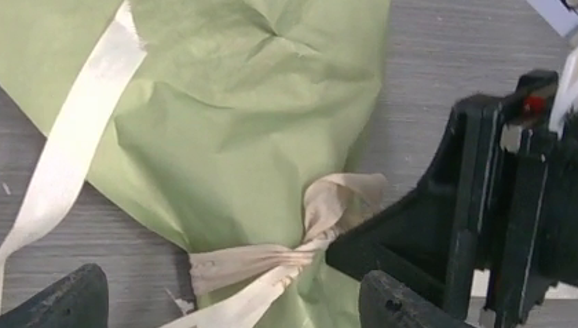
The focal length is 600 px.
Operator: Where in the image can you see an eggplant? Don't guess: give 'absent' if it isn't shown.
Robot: absent
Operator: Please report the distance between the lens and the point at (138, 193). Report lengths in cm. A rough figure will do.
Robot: 31
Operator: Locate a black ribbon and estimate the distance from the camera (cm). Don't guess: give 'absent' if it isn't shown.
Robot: absent
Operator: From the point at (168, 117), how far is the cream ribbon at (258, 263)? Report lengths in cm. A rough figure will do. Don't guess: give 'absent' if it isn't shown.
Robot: 9
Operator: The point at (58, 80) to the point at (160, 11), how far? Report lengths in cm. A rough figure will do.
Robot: 6
